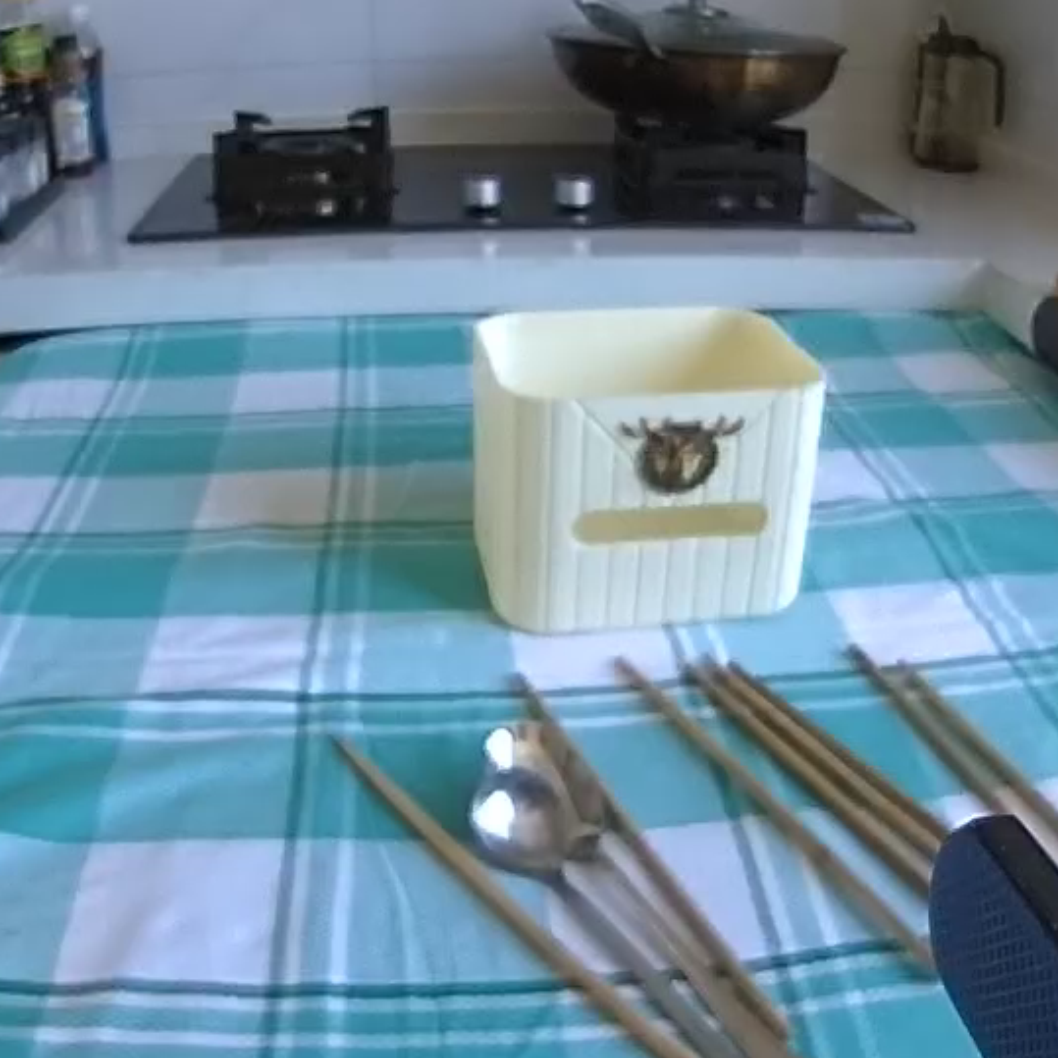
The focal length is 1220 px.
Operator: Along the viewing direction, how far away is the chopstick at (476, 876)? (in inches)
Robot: The camera is 17.3 in from the chopstick at (476, 876).
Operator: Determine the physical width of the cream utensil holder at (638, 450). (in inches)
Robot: Somewhere near 6.5 in.
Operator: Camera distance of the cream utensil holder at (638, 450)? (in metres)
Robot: Somewhere near 0.552 m.
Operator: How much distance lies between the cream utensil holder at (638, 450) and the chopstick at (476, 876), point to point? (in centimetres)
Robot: I'd say 21.3 cm.
